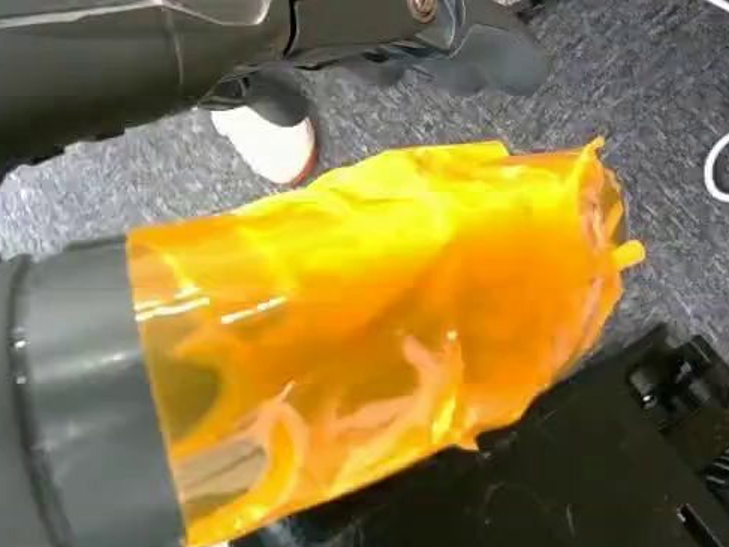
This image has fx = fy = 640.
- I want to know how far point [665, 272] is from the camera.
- About 62.1 centimeters
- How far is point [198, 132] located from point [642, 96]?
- About 57.9 centimeters
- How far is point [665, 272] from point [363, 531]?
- About 55.3 centimeters
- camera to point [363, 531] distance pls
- About 16.0 centimeters
